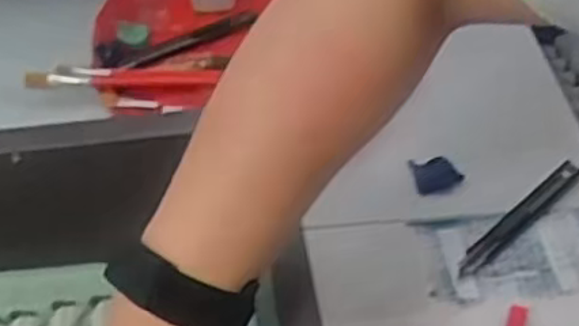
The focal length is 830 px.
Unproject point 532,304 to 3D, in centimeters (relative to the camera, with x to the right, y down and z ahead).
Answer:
(15.8, 9.3, 55.7)

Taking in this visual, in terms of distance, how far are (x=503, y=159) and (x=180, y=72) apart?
25.9 centimetres

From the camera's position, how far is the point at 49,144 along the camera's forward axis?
0.47 metres

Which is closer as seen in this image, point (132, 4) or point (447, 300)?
point (447, 300)

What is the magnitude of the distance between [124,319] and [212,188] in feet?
0.22

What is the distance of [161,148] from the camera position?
0.49 meters

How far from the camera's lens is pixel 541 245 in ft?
1.93

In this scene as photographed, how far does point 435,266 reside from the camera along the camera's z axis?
1.897ft

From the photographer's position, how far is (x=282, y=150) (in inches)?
13.19

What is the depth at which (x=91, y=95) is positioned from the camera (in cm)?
65.8

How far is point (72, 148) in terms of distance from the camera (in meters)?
0.48

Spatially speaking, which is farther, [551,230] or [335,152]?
[551,230]

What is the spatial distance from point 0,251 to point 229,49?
269 millimetres

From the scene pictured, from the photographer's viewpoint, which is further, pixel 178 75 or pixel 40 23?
pixel 40 23

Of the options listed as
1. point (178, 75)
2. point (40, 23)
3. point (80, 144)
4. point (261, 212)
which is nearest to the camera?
point (261, 212)

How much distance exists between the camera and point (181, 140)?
1.589ft

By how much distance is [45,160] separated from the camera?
1.567 feet

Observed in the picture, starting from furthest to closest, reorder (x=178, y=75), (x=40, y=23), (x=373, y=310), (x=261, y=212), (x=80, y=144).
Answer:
(x=40, y=23), (x=178, y=75), (x=373, y=310), (x=80, y=144), (x=261, y=212)

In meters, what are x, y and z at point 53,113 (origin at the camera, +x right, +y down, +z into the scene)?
(-0.187, -0.039, 0.654)

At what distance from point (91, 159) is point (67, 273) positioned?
0.340ft

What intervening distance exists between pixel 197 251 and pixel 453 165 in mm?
328

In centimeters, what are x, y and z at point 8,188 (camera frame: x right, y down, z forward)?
(-16.7, 1.5, 48.7)

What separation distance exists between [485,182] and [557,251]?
70mm
